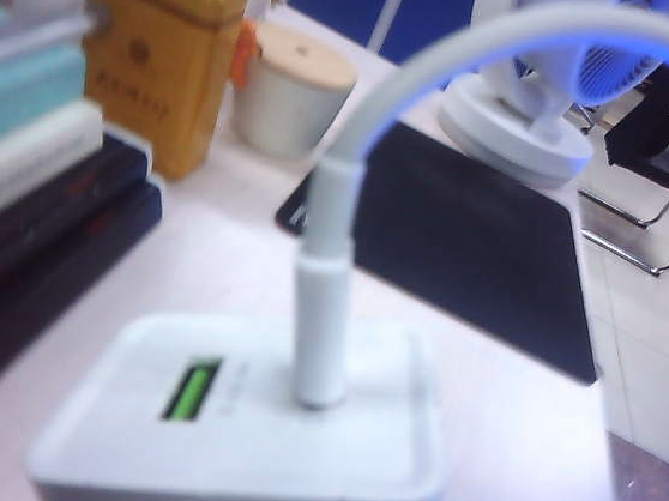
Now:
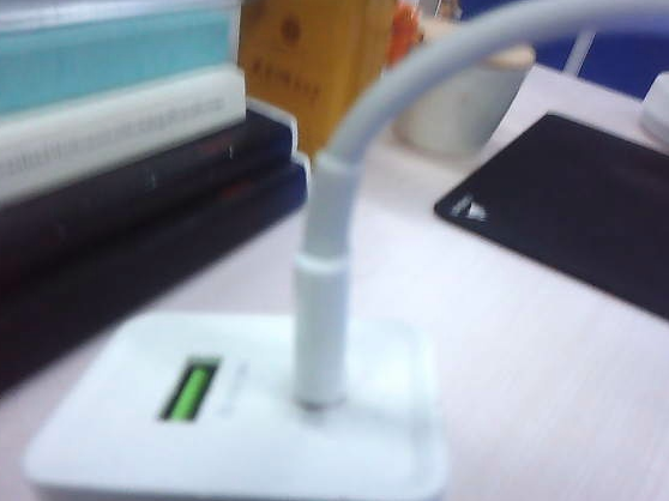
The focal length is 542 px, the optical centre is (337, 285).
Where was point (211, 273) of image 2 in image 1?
[82, 300]
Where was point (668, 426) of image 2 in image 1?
[441, 397]
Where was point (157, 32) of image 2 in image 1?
[21, 85]
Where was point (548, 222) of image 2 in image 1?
[365, 227]
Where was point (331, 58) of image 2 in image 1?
[180, 83]
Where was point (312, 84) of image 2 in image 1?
[161, 103]
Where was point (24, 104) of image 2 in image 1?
out of view
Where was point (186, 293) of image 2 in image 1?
[62, 323]
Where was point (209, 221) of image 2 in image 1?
[78, 255]
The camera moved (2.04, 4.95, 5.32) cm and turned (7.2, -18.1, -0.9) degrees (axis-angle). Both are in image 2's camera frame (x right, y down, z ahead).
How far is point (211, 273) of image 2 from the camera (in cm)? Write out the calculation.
Match in image 1: (82, 300)
Lens distortion: small
With the camera's turn undone = (82, 300) rotated by (-7.2, 18.1, 0.9) degrees = (267, 362)
Parallax in y = 362 - 273 = 89 px
Pixels from centre = 362 - 285 = 77 px
Depth = (focal length × move down - pixels from centre × move ahead) / parallax = (542 × 4.95 - 77 × 5.32) / 89 = (2682.9 - 409.64) / 89 = 2273.26 / 89 = 25.5 cm
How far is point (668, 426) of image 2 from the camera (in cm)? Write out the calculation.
Match in image 1: (441, 397)
Lens distortion: small
With the camera's turn undone = (441, 397) rotated by (-7.2, 18.1, 0.9) degrees = (643, 493)
Parallax in y = 493 - 426 = 67 px
Pixels from centre = 493 - 285 = 208 px
Depth = (focal length × move down - pixels from centre × move ahead) / parallax = (542 × 4.95 - 208 × 5.32) / 67 = (2682.9 - 1106.56) / 67 = 1576.34 / 67 = 23.5 cm
